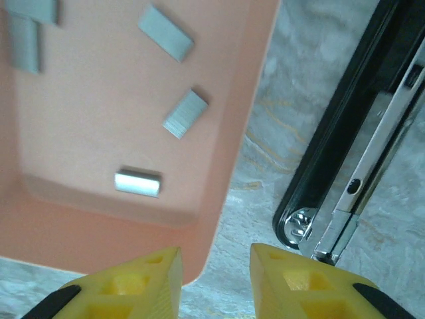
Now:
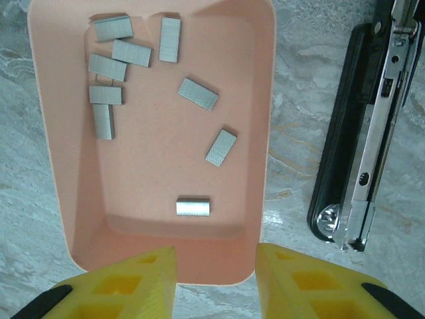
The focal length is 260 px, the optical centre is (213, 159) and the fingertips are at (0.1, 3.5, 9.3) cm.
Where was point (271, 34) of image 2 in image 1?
out of view
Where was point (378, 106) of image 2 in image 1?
[397, 98]
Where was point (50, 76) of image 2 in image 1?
out of view
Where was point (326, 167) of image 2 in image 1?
[310, 162]
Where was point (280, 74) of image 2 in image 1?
[281, 31]
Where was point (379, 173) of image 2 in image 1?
[373, 182]
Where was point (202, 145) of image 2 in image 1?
[161, 106]
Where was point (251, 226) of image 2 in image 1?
[206, 217]
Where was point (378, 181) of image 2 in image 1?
[369, 192]
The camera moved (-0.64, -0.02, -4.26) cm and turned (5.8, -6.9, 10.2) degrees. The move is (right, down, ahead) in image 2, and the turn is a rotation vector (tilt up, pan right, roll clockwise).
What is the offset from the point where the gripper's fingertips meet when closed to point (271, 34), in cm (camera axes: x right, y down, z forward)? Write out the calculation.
Match in image 1: out of view, so can't triangulate
Estimated depth ≈ 14.1 cm
Right of the camera = (x - centre x) × depth / focal length = (271 - 213) × 14.1 / 260 = 3.1 cm
Down from the camera = (y - centre y) × depth / focal length = (34 - 159) × 14.1 / 260 = -6.8 cm
From the fingertips = (right, down, depth) - fingertips = (3.1, -6.8, 14.1) - (0.1, 3.5, 9.3) = (3.0, -10.3, 4.8) cm
If I closed now, would that point be between the fingertips? no
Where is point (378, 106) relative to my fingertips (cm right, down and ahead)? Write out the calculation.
Match in image 1: (397, 98)
Lens distortion: small
With the camera's turn undone = (397, 98) rotated by (-5.8, 6.9, -10.2) degrees = (430, 84)
Disparity in x = 430 - 378 = 52 px
Pixels from centre = 430 - 213 = 217 px
Depth = (focal length × move right - pixels from centre × move ahead) / disparity = (260 × (-0.64) - 217 × (-4.26)) / 52 = (-166.4 - (-924.42)) / 52 = 758.02 / 52 = 14.6 cm
Right of the camera = (x - centre x) × depth / focal length = (378 - 213) × 14.6 / 260 = 9.3 cm
Down from the camera = (y - centre y) × depth / focal length = (106 - 159) × 14.6 / 260 = -3.0 cm
From the fingertips = (right, down, depth) - fingertips = (9.3, -3.0, 14.6) - (0.1, 3.5, 9.3) = (9.2, -6.5, 5.3) cm
If I closed now, would that point be between the fingertips? no
